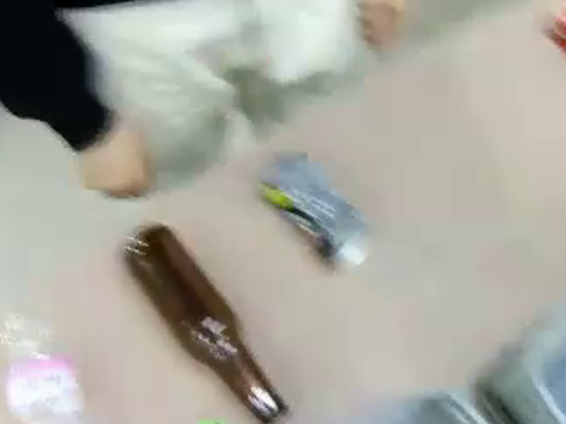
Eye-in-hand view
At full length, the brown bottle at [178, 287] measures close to 19.6 cm.
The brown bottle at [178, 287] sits 51.0 cm from the camera.
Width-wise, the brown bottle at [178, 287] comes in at 4.9 cm.
